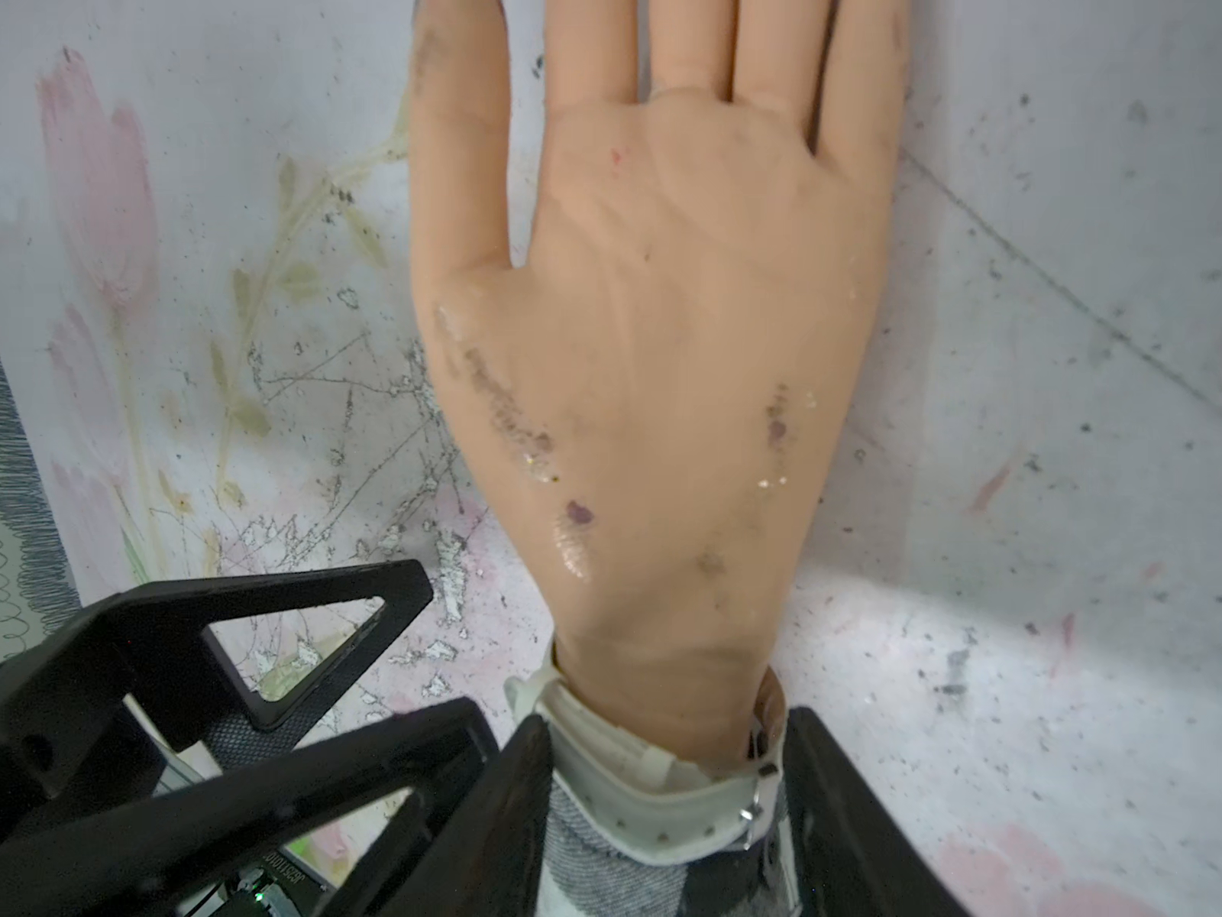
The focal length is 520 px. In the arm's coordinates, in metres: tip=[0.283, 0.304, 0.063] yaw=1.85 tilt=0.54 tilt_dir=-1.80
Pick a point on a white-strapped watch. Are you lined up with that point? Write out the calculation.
White-strapped watch: at (671, 813)
Where the gripper would land: (665, 742)
Gap right in the image ≈ 0.004 m
Gap up in the image ≈ -0.008 m
Image right, in the arm's axes = (cos(yaw), sin(yaw)) = (cos(1.85), sin(1.85)) = (-0.276, 0.961)
Image up, in the arm's axes = (-sin(yaw), cos(yaw)) = (-0.961, -0.276)
Move = gap right * image right + gap up * image up = 0.004 * (-0.276, 0.961) + (-0.008) * (-0.961, -0.276) = (0.007, 0.006) m
New position = tip + move = (0.283, 0.304) + (0.007, 0.006) = (0.290, 0.310) m
Distance to move = sqrt(0.007^2 + 0.006^2) = 0.009 m
Lined up (within 0.02 m)? 0.009 < 0.02, so yes
